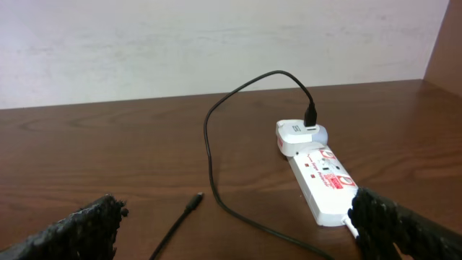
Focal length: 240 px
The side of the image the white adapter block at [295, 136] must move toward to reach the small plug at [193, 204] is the left.
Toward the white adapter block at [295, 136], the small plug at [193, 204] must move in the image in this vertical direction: up.
